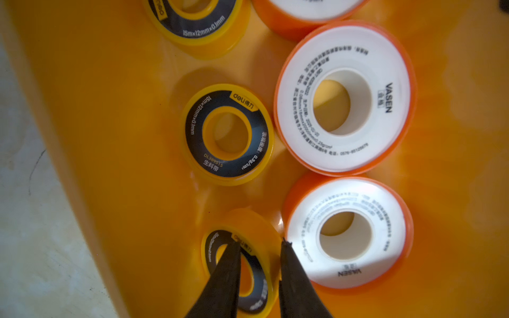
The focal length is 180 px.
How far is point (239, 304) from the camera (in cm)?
8.2
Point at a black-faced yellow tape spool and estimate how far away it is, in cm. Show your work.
Position in the image: (205, 32)
Endpoints: (159, 29), (245, 29)
Size in the image = 245 - 159 = 86 px
Physical size ≈ 4.6 cm
Depth = focal length · physical size / size in the image = 180 · 4.6 / 86 = 9.6 cm
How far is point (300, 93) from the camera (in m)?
0.087
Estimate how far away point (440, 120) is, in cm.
9.2
